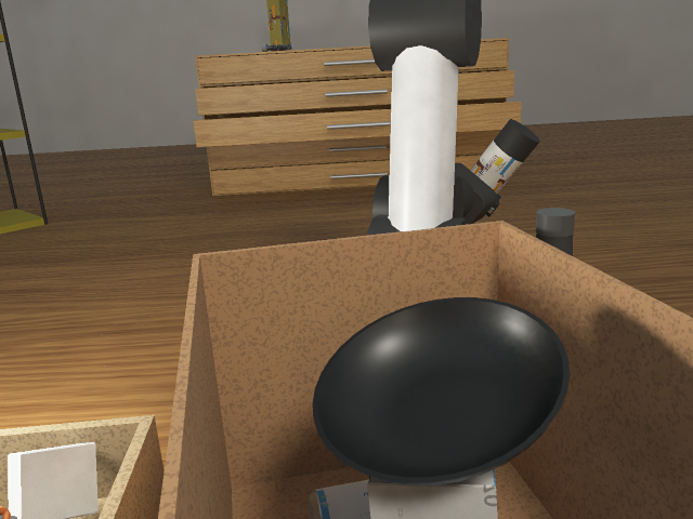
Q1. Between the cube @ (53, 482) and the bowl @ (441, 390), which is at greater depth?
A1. the cube

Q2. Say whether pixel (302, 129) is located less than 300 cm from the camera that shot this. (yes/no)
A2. yes

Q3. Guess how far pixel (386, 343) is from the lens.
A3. 38.3 cm

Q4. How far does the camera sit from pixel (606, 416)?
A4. 38.5 cm

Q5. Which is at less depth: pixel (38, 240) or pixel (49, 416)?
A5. pixel (49, 416)

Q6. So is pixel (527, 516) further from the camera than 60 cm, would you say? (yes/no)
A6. no

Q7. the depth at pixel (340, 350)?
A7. 37.1 cm

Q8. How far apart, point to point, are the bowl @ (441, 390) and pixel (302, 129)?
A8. 134.3 cm

